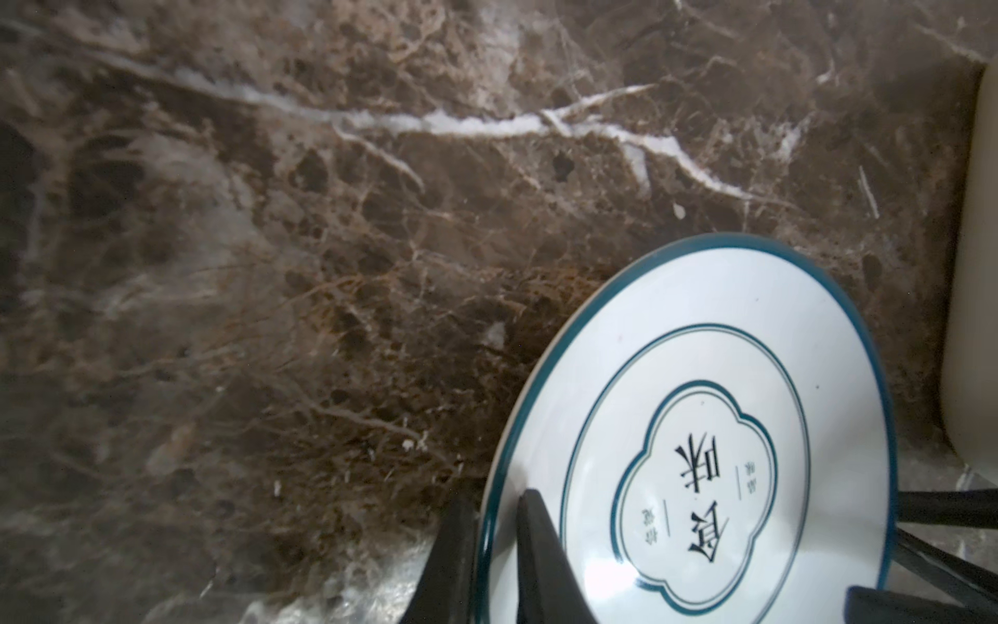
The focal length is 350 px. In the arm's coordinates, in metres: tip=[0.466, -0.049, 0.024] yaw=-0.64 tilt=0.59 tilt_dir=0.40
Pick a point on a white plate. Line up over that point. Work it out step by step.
White plate: pixel (698, 436)
Going straight down, the gripper lands at: (491, 514)
Gap right in the image ~ 0.080 m
Gap up in the image ~ 0.010 m
Image right, in the arm's axes = (cos(yaw), sin(yaw)) = (cos(-0.64), sin(-0.64)) = (0.802, -0.597)
Image up, in the arm's axes = (-sin(yaw), cos(yaw)) = (0.597, 0.802)
Move = gap right * image right + gap up * image up = 0.080 * (0.802, -0.597) + 0.010 * (0.597, 0.802) = (0.070, -0.040) m
Target = tip + move = (0.466, -0.049) + (0.070, -0.040) = (0.536, -0.089) m
Length of the move = sqrt(0.070**2 + (-0.040)**2) = 0.081 m
Lined up to begin with (within 0.02 m)? 0.081 >= 0.02, so no
